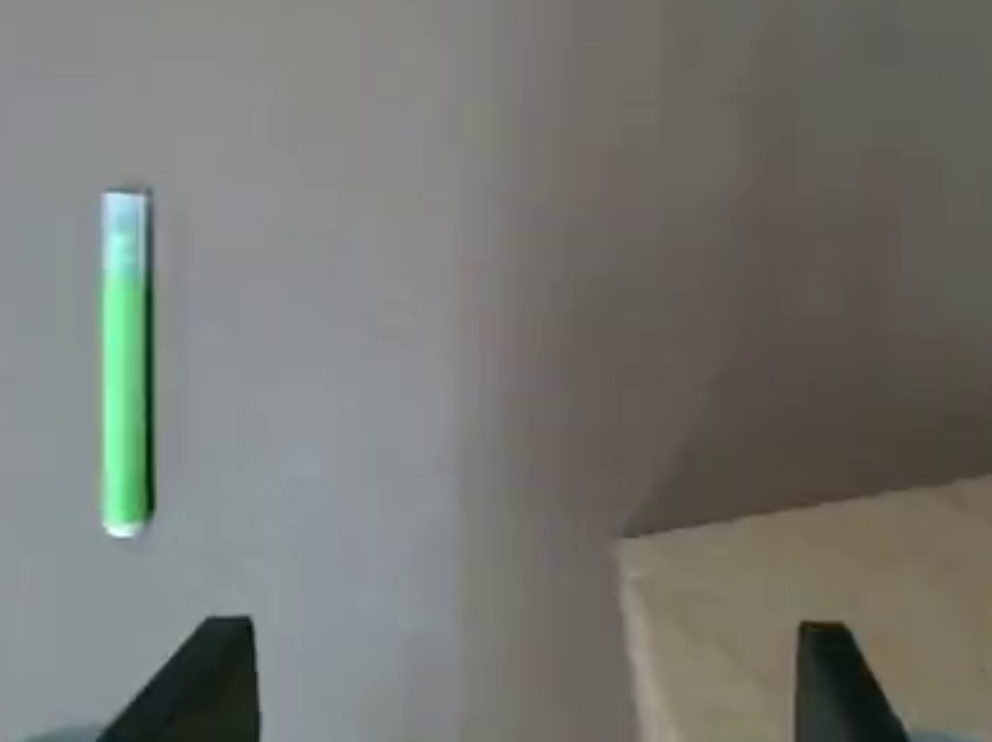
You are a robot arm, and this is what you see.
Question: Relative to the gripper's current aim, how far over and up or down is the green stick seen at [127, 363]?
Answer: Left 6.6 in, then up 0.3 in.

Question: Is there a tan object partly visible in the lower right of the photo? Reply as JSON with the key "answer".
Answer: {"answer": "yes"}

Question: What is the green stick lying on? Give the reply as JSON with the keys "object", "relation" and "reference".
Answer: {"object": "green stick", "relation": "on", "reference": "grey surface"}

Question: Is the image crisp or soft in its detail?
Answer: The image is soft and slightly blurry, with little fine detail.

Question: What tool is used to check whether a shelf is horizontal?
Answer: A spirit level

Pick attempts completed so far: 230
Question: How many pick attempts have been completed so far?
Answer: 230 pick attempts have been completed so far.

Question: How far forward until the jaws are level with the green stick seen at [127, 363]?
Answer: 8.2 in.

